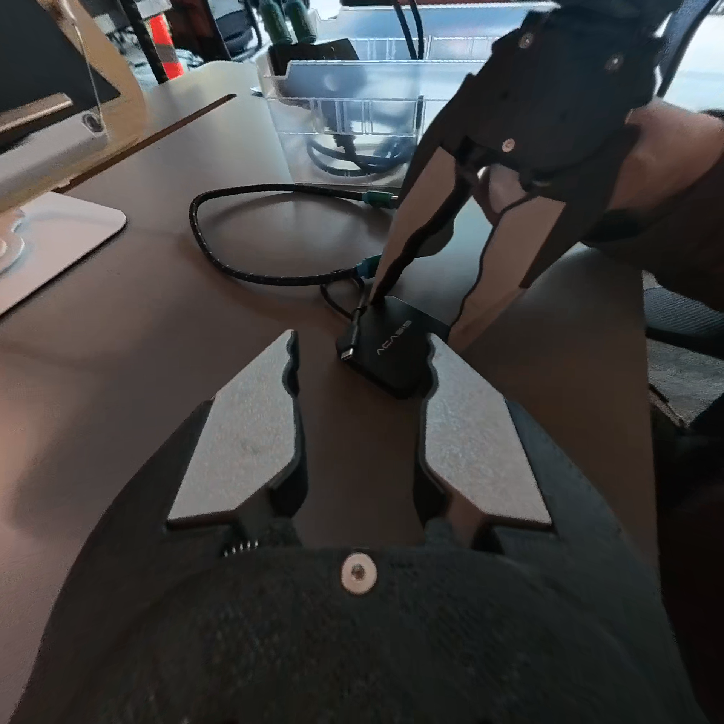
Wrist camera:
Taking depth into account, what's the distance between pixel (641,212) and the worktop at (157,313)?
Roughly 34.6 cm in a straight line.

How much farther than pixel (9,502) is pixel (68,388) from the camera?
I'd say 3.8 cm.

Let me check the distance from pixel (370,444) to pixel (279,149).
I'd say 40.0 cm.

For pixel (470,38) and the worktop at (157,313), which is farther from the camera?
Pixel (470,38) is deeper.

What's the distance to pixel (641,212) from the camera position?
Depth: 19.2 cm.

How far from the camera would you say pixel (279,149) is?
38.9 cm or so.

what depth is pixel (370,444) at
Around 17.7 cm.

